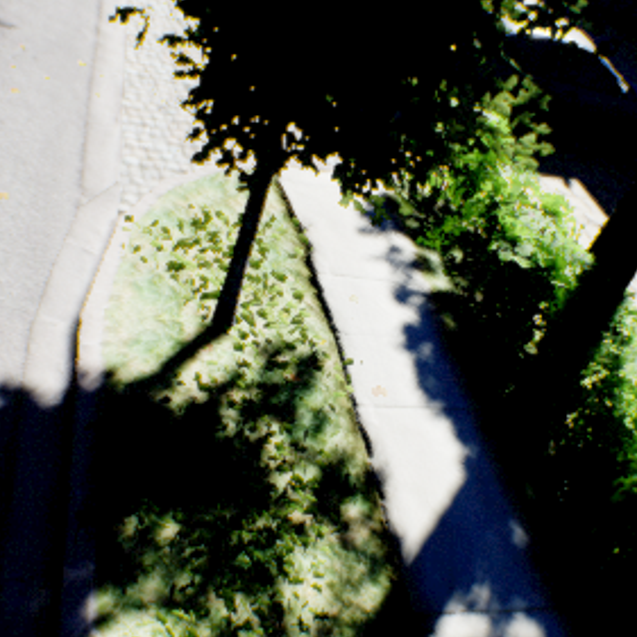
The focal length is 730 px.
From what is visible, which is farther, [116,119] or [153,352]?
[116,119]

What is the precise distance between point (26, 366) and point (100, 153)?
123 inches

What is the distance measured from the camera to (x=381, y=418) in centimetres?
583

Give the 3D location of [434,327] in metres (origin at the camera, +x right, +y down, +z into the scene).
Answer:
(1.12, 0.09, 6.93)

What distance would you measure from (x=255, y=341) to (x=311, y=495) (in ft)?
4.94

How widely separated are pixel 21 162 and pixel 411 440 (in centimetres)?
464

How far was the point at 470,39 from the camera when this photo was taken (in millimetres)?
3564

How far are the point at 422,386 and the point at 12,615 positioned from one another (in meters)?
3.54

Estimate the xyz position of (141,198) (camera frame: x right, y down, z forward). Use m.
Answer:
(-1.75, -1.20, 7.30)

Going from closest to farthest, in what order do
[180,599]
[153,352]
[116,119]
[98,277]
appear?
[180,599] < [153,352] < [98,277] < [116,119]

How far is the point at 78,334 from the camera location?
18.8 feet

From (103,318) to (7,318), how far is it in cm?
70

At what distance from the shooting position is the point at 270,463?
5182mm

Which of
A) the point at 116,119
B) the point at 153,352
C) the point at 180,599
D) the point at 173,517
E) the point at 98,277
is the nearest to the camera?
the point at 180,599

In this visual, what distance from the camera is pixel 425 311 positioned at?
7074mm

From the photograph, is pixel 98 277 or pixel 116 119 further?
pixel 116 119

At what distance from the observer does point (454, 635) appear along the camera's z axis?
457 cm

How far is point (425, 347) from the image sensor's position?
6658mm

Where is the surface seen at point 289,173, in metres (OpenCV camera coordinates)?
(-0.32, -1.66, 8.34)

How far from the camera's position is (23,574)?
14.0 ft

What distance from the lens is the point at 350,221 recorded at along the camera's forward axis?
26.1ft

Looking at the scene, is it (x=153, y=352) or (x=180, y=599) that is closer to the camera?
(x=180, y=599)

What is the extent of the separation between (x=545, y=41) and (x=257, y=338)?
23.0 ft
